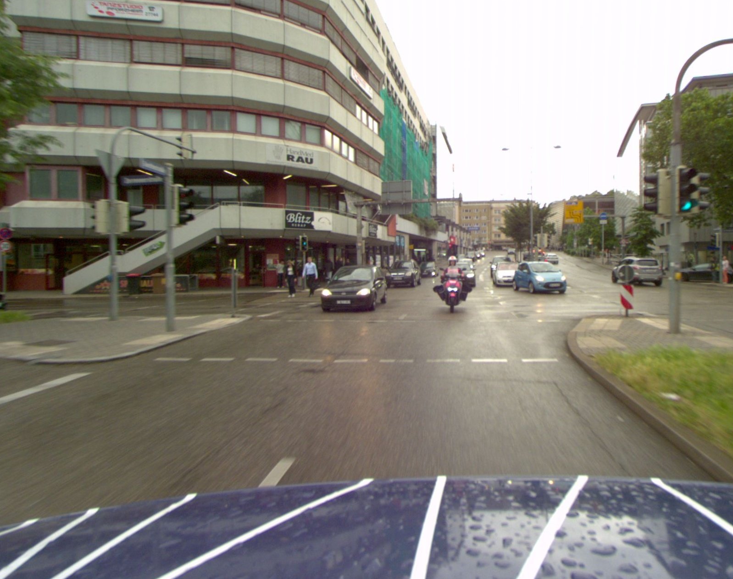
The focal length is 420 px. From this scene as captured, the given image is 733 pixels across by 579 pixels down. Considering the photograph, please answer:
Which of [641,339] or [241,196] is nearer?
[641,339]

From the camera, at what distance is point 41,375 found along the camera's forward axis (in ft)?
24.2

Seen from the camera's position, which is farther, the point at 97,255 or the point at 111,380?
the point at 97,255

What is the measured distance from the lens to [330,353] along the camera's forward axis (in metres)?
7.74

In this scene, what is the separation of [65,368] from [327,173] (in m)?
20.4

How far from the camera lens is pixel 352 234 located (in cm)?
2917

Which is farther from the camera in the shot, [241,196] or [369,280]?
[241,196]

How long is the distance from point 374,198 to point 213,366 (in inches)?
1104

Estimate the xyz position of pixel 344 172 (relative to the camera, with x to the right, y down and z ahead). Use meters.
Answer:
(-1.22, -7.71, 27.70)

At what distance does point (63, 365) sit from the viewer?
7861mm

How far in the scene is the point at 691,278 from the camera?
1030 inches

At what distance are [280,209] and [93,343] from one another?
16.0 m

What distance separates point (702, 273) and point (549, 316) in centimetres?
2357

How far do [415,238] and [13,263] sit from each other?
46330 millimetres

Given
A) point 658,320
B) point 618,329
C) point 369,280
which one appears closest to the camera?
point 618,329

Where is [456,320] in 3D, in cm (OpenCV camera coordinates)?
(250, 84, 1108)

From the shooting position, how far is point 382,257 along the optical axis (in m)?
42.7

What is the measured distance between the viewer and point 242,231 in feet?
79.8

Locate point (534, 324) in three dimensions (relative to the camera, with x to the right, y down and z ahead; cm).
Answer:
(425, 89, 999)

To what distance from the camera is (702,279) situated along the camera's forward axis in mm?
25876

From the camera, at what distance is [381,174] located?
40623 mm

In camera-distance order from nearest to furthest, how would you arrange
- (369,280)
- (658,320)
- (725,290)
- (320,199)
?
1. (658,320)
2. (369,280)
3. (725,290)
4. (320,199)

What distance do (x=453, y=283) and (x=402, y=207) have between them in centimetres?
1551
